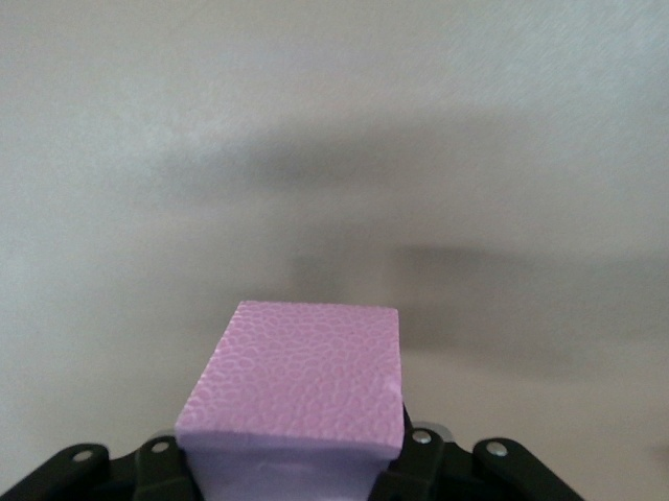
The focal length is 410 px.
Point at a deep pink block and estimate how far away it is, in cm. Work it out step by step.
Location: (300, 376)
Endpoints: (202, 375), (400, 384)
Size in pixels = √((400 − 202)² + (384 − 375)²) = 198 px
Physical size ≈ 6.0 cm
Depth = focal length × physical size / size in pixels = 410 × 6.0 / 198 = 12.4 cm
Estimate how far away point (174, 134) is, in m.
0.23
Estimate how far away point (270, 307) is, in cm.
15.3
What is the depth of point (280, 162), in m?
0.22
